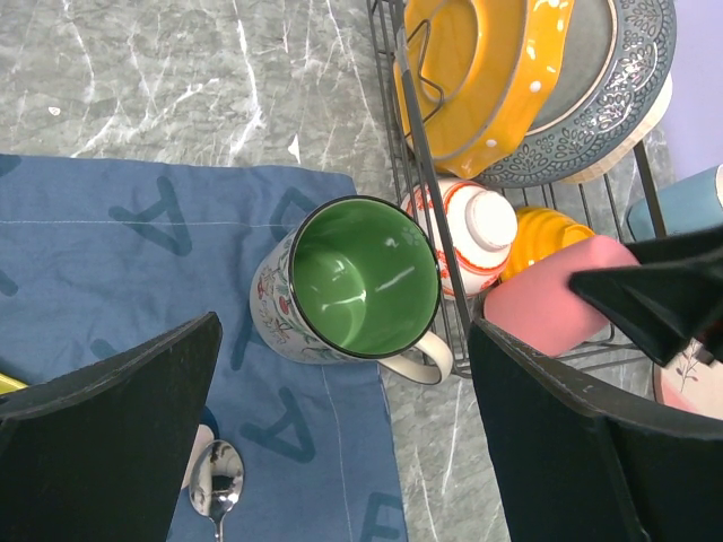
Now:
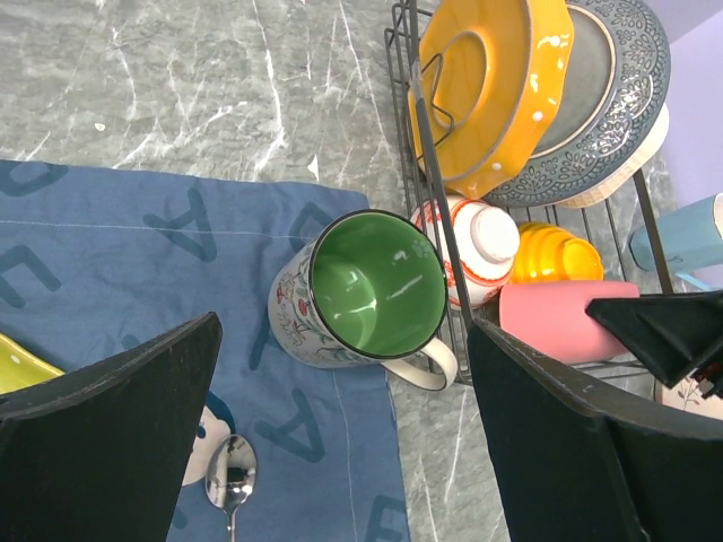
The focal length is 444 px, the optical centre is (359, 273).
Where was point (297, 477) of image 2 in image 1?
[287, 479]
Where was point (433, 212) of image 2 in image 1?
[424, 199]
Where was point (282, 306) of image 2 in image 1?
[264, 302]
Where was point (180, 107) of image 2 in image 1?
[144, 87]
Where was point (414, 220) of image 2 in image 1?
[404, 208]
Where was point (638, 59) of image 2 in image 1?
[642, 24]
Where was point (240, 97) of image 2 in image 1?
[210, 74]
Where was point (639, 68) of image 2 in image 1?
[643, 35]
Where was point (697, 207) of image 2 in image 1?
[698, 178]
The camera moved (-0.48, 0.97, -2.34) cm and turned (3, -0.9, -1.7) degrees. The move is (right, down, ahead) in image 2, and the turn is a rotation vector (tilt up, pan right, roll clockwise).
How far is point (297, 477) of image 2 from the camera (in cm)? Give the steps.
Same point in image 1: (287, 479)
Lens distortion: small
With the camera's turn undone = (287, 479) rotated by (-3, 0.9, 1.7) degrees = (286, 505)
Disparity in y = 505 - 477 = 28 px
Pixels from centre = 505 - 273 = 232 px
Depth = (focal length * move down - pixels from centre * move ahead) / disparity = (444 * 0.97 - 232 * (-2.34)) / 28 = (430.68 - (-542.88)) / 28 = 973.56 / 28 = 34.8 cm
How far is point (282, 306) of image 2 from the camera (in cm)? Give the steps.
Same point in image 1: (264, 302)
Lens distortion: small
With the camera's turn undone = (264, 302) rotated by (-3, 0.9, 1.7) degrees = (270, 323)
Disparity in y = 323 - 306 = 17 px
Pixels from centre = 323 - 273 = 50 px
Depth = (focal length * move down - pixels from centre * move ahead) / disparity = (444 * 0.97 - 50 * (-2.34)) / 17 = (430.68 - (-117)) / 17 = 547.68 / 17 = 32.2 cm
